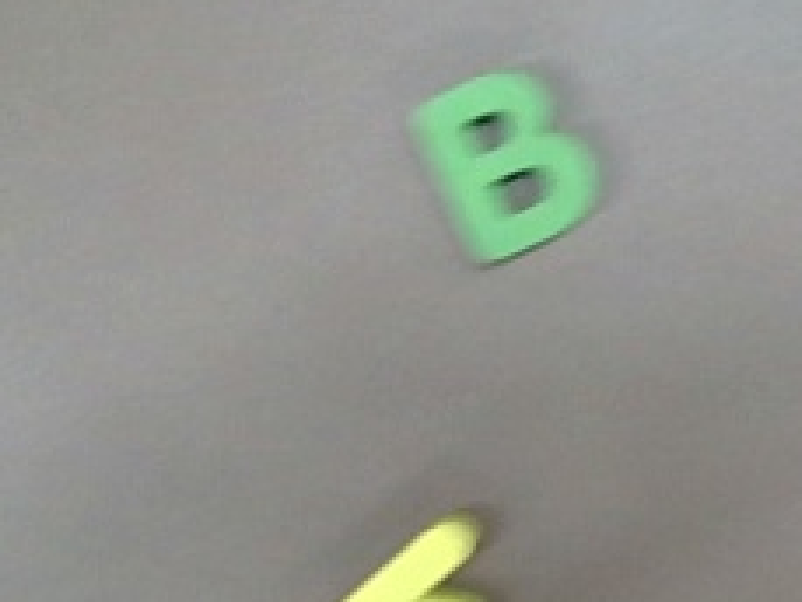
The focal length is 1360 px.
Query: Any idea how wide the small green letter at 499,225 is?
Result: 24 mm
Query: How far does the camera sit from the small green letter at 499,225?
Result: 242 mm
